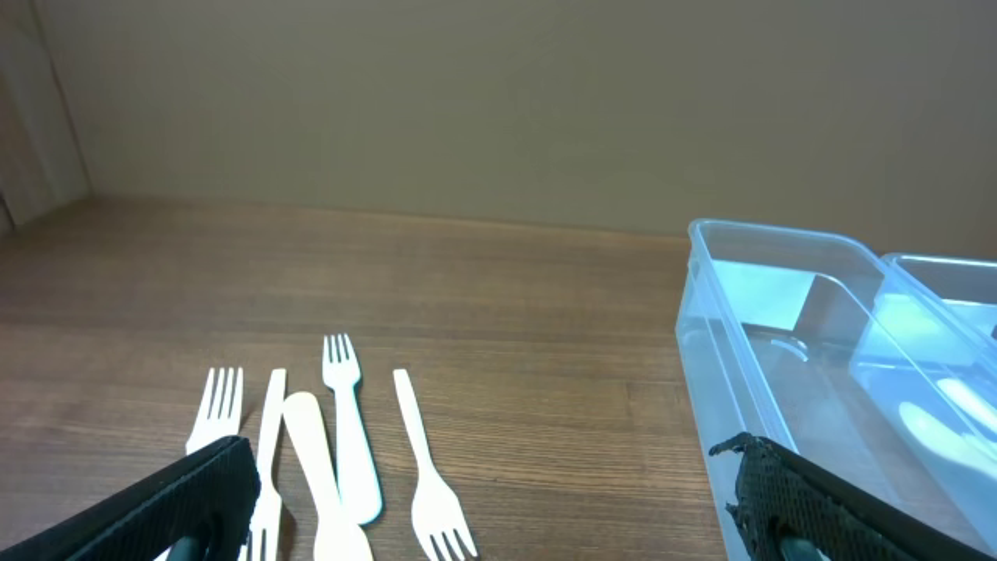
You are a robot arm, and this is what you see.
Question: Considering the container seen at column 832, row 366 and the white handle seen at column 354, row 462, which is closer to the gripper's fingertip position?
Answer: The white handle.

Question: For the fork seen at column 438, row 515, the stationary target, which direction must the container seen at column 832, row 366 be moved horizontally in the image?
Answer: Left.

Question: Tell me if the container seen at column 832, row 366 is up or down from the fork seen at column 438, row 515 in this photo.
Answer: Up.

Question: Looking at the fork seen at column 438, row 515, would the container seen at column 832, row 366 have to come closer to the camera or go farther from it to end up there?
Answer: Closer.

